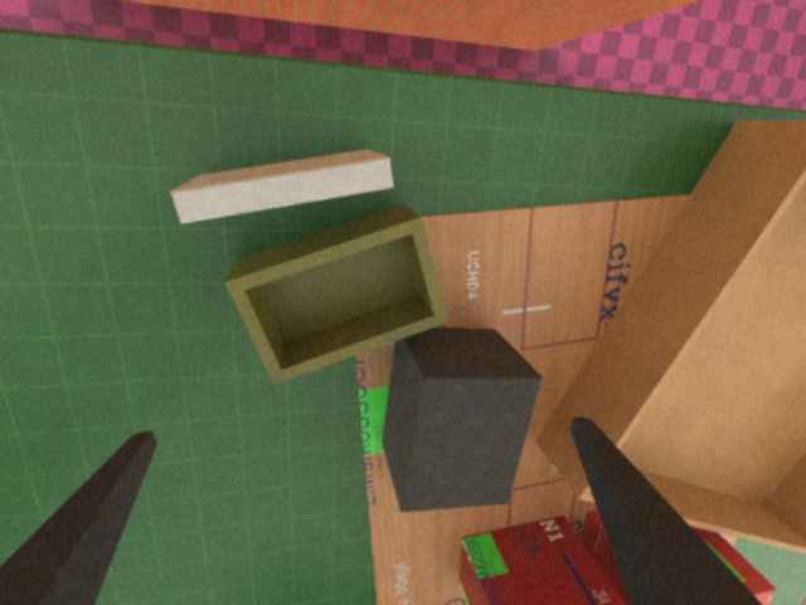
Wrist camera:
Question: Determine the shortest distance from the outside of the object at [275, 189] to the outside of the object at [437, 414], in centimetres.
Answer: 8.8

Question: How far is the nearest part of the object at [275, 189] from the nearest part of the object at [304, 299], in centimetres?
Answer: 2.0

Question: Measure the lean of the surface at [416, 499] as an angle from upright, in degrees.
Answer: 90

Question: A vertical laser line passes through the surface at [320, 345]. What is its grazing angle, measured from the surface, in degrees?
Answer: 0

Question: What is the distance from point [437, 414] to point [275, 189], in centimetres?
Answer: 12.8

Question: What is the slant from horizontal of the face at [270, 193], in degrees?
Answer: 0

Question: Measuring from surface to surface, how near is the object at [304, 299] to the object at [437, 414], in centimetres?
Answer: 1.1

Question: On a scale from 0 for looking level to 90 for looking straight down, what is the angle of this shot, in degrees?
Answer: 65

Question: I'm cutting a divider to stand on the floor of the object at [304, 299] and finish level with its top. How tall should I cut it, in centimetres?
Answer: 3.0

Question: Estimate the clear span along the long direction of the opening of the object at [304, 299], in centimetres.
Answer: 8.0

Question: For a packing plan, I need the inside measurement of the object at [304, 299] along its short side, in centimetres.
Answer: 4.4

